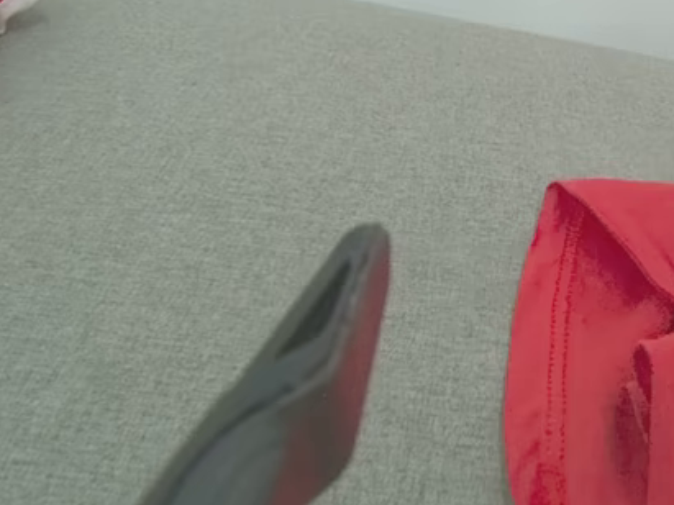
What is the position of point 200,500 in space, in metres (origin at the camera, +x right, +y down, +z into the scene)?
(-0.011, 0.021, 0.073)

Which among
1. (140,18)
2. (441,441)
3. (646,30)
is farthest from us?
(646,30)

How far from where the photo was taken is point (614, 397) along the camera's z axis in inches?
8.72

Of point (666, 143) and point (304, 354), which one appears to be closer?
point (304, 354)

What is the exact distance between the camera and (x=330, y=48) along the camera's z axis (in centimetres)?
39.7

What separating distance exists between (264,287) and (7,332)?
0.069m

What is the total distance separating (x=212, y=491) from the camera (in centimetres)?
7.4

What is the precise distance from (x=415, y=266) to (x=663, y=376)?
90 mm

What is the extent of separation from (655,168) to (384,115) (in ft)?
0.385

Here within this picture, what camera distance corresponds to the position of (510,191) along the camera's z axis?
0.297m

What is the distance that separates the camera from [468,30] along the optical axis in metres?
0.437

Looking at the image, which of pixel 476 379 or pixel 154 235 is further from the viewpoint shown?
pixel 154 235

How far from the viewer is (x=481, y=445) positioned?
0.694 ft

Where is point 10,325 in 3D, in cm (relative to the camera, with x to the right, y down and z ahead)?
(-8.8, 2.0, 24.6)

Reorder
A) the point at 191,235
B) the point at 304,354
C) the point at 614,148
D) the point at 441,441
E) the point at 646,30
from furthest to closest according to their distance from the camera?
1. the point at 646,30
2. the point at 614,148
3. the point at 191,235
4. the point at 441,441
5. the point at 304,354

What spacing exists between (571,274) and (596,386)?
4.6 centimetres

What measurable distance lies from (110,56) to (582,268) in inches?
9.14

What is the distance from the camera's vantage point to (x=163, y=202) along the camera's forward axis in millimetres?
288

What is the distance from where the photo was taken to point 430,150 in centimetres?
31.9

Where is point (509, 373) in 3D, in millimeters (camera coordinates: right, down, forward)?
(49, 35, 225)

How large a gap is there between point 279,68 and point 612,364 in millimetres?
214

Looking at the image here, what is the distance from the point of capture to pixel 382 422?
218 mm
